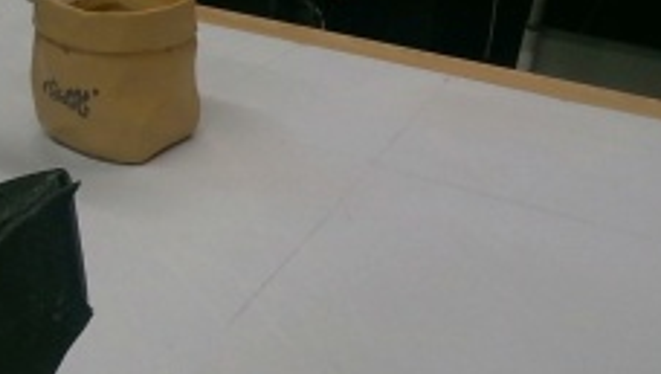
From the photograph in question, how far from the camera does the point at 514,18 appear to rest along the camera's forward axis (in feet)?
5.558

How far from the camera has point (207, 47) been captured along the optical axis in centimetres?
47.3

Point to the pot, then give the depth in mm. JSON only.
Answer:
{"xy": [111, 68], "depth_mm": 288}

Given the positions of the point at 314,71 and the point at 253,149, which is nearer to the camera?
the point at 253,149

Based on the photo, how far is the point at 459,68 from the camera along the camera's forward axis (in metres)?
0.530

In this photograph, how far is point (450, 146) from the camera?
360 mm

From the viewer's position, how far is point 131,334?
8.60 inches

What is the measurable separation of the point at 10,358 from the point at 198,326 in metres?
0.153

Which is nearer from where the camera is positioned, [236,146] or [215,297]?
[215,297]

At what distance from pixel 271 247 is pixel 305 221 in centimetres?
2.5

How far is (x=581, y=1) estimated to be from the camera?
164.1cm

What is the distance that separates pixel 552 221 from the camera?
0.300 meters

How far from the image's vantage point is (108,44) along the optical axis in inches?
11.11

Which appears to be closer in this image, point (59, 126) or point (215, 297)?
point (215, 297)

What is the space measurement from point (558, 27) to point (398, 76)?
140.7 centimetres

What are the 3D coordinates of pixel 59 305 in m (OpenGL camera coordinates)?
(-0.036, -0.016, -0.084)

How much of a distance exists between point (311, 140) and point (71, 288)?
0.893ft

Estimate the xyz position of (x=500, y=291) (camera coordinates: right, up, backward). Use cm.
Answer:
(6.8, -4.2, -25.2)
